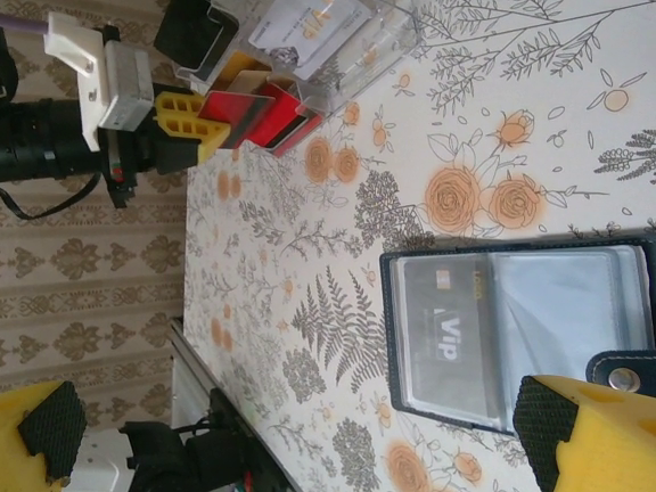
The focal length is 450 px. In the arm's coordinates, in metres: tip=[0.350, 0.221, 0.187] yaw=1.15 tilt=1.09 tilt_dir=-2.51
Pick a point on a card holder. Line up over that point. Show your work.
Card holder: pixel (519, 333)
Going straight down, the gripper lands at: (649, 315)
Gap right in the image: about -0.054 m
Gap up in the image: about -0.016 m
Image right, in the arm's axes = (cos(yaw), sin(yaw)) = (cos(1.15), sin(1.15)) = (0.408, 0.913)
Image up, in the arm's axes = (-sin(yaw), cos(yaw)) = (-0.913, 0.408)
Move = gap right * image right + gap up * image up = -0.054 * (0.408, 0.913) + (-0.016) * (-0.913, 0.408) = (-0.007, -0.056) m
New position = tip + move = (0.350, 0.221) + (-0.007, -0.056) = (0.343, 0.165) m
Length of the move = sqrt((-0.007)^2 + (-0.056)^2) = 0.056 m
Lined up before the move (within 0.02 m)? 0.056 >= 0.02, so no
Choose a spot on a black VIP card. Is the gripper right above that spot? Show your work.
Black VIP card: pixel (445, 338)
Going straight down, the gripper lands at: (649, 315)
Gap right in the image: about -0.101 m
Gap up in the image: about -0.028 m
Image right, in the arm's axes = (cos(yaw), sin(yaw)) = (cos(1.15), sin(1.15)) = (0.408, 0.913)
Image up, in the arm's axes = (-sin(yaw), cos(yaw)) = (-0.913, 0.408)
Move = gap right * image right + gap up * image up = -0.101 * (0.408, 0.913) + (-0.028) * (-0.913, 0.408) = (-0.016, -0.104) m
New position = tip + move = (0.350, 0.221) + (-0.016, -0.104) = (0.334, 0.117) m
Length of the move = sqrt((-0.016)^2 + (-0.104)^2) = 0.105 m
Lined up (within 0.02 m)? 0.105 >= 0.02, so no
